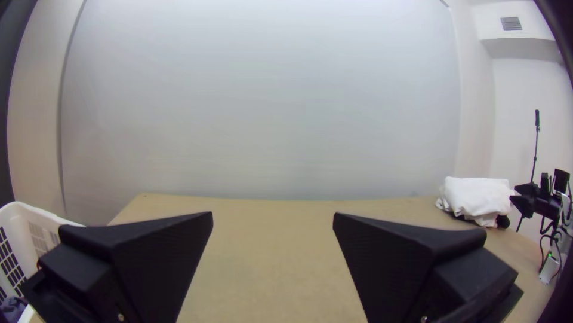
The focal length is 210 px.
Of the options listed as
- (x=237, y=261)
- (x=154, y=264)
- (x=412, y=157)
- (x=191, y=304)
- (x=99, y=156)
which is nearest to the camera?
(x=154, y=264)

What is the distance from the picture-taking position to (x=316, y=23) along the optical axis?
0.525 meters

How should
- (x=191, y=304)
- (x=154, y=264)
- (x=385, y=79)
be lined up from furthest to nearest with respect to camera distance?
(x=385, y=79) > (x=191, y=304) > (x=154, y=264)

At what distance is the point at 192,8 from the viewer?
44.0 cm

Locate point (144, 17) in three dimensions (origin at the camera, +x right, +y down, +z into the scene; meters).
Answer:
(-0.384, -0.447, 0.409)

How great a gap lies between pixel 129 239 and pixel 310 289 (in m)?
0.249

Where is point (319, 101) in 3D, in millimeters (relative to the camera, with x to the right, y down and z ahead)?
(144, -194, 593)

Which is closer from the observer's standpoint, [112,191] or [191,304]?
[191,304]

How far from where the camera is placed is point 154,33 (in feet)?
1.425

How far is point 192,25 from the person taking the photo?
1.497 feet

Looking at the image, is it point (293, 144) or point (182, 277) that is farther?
point (293, 144)

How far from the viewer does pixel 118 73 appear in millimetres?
436

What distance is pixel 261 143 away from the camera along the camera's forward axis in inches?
23.08

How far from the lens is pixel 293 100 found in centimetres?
57.5

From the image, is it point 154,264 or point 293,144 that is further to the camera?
point 293,144

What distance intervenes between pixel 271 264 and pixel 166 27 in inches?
25.24

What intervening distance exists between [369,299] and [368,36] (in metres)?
0.777

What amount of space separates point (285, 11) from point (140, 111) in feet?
1.710

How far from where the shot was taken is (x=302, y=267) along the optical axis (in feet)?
0.901

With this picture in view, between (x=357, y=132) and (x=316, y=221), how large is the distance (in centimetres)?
37.3

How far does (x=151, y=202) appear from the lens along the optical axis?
1.334 feet

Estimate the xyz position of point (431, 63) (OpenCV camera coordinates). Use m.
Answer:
(0.737, -0.469, 0.648)

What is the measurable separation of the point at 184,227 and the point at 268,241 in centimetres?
28.3
